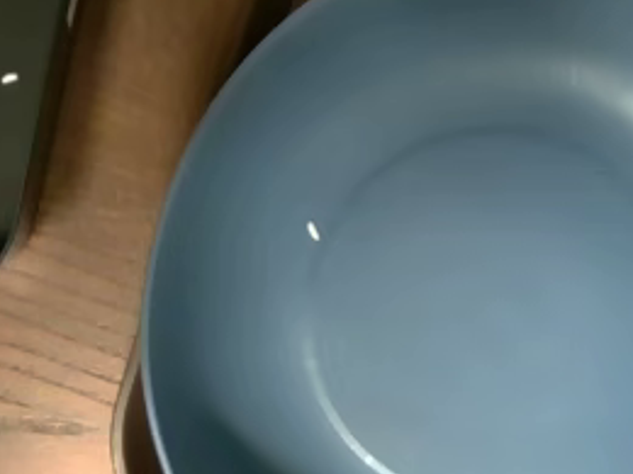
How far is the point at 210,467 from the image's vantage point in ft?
0.668

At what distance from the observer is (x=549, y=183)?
245 mm

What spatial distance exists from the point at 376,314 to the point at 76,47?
121 millimetres

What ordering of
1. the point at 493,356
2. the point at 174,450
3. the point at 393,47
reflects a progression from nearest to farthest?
1. the point at 174,450
2. the point at 393,47
3. the point at 493,356

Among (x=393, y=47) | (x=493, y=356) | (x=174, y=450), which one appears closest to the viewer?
(x=174, y=450)

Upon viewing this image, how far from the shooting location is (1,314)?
23.5 cm

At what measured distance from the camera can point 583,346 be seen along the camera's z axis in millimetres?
245

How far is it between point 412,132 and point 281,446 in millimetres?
101

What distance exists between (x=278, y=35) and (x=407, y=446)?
12.8 centimetres

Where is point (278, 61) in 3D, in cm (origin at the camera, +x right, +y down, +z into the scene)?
(-1.0, -4.3, 19.8)

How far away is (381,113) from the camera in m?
0.236

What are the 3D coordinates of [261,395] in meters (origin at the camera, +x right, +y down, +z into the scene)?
(-0.016, 0.047, 0.229)

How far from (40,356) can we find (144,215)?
0.176 ft

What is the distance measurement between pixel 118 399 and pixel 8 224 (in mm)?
62

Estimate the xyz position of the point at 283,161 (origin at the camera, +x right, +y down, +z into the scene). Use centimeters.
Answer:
(-0.9, -2.1, 22.3)

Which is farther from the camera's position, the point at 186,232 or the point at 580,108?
the point at 580,108

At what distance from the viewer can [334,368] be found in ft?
0.785

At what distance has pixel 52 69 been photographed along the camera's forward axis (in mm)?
228

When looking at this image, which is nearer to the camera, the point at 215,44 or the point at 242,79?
the point at 242,79

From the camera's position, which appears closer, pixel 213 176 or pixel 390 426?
pixel 213 176

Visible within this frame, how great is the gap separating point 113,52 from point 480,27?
0.352ft

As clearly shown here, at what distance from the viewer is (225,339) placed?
221 millimetres

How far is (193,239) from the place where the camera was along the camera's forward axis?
201 mm
